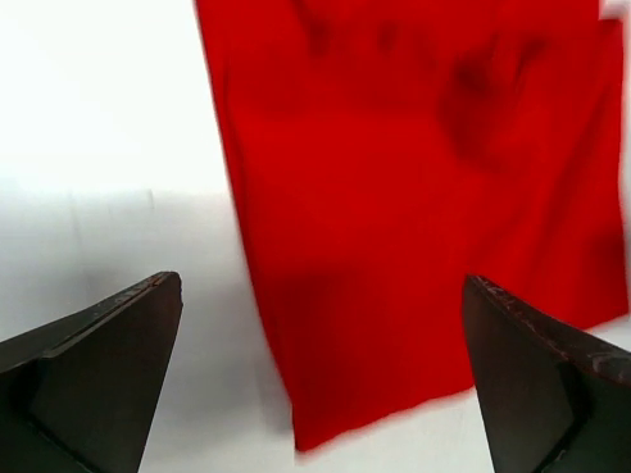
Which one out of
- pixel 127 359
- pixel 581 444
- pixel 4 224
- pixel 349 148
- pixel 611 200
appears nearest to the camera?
pixel 581 444

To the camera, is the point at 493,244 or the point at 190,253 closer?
the point at 190,253

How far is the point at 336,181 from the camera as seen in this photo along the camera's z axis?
24.3 centimetres

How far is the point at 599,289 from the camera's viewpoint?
30.8cm

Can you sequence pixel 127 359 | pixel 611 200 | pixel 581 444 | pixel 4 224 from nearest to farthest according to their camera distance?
1. pixel 581 444
2. pixel 127 359
3. pixel 4 224
4. pixel 611 200

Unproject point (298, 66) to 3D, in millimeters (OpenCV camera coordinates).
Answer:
(-8, -78, 229)

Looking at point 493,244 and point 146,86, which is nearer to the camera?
point 146,86

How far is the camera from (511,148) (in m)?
0.269

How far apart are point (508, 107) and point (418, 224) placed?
81 millimetres

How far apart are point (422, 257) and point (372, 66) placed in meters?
0.099

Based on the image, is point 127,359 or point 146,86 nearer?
point 127,359

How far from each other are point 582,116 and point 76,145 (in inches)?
10.50

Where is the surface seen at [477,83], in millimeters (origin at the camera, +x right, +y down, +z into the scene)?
(85, -80, 258)

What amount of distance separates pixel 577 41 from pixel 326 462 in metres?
0.273

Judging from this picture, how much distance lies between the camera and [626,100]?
0.305 m

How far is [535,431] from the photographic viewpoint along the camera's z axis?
92mm

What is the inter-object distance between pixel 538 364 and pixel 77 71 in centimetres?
20.2

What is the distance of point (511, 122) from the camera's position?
266mm

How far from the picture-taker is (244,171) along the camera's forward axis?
22.9 centimetres

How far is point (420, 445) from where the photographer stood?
0.948ft

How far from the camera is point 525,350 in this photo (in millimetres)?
96

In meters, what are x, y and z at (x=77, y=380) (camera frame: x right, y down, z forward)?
(-0.044, 0.027, 0.095)
